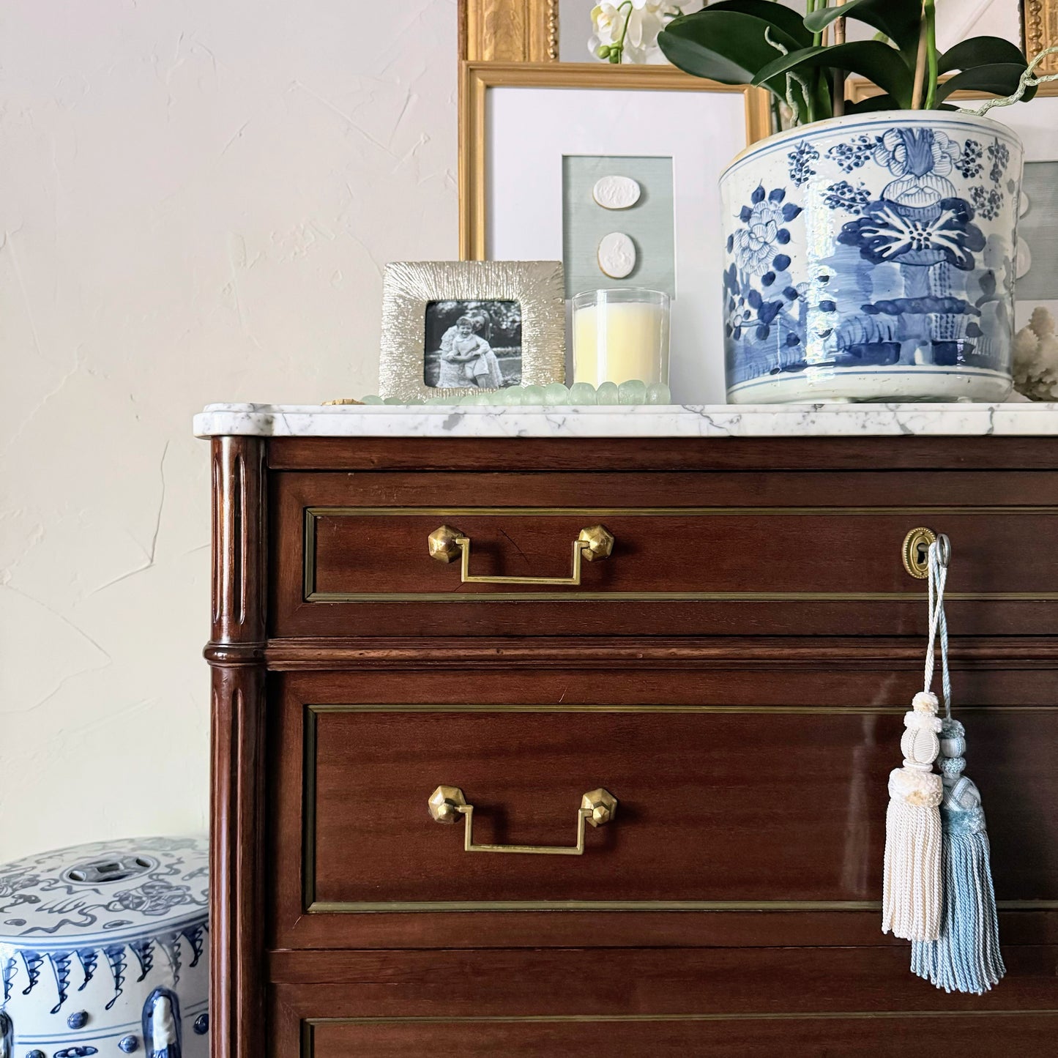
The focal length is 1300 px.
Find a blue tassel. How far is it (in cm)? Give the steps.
Pixel: (962, 884)
Opposite edges: (958, 722), (964, 991)
Apparent size = sqrt((964 - 958)^2 + (991 - 722)^2) = 269 px
Real size: about 18.2 cm
Depth = focal length * real size / apparent size = 1300 * 18.2 / 269 = 88.0 cm
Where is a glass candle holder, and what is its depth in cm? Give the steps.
Pixel: (621, 335)
Opposite edges: (573, 354), (668, 318)
Apparent size = sqrt((668 - 573)^2 + (354 - 318)^2) = 102 px
Real size: about 8.7 cm
Depth = focal length * real size / apparent size = 1300 * 8.7 / 102 = 110.9 cm
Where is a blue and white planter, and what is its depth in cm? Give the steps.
Pixel: (873, 261)
Opposite edges: (727, 366), (1021, 152)
Apparent size = sqrt((1021 - 727)^2 + (366 - 152)^2) = 364 px
Real size: about 27.5 cm
Depth = focal length * real size / apparent size = 1300 * 27.5 / 364 = 98.2 cm
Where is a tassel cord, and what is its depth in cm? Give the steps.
Pixel: (937, 618)
Opposite edges: (937, 537), (946, 717)
Apparent size = sqrt((946 - 937)^2 + (717 - 537)^2) = 180 px
Real size: about 12.6 cm
Depth = focal length * real size / apparent size = 1300 * 12.6 / 180 = 91.0 cm
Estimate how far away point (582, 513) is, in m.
0.924
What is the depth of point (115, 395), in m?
1.388
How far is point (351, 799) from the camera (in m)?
0.919
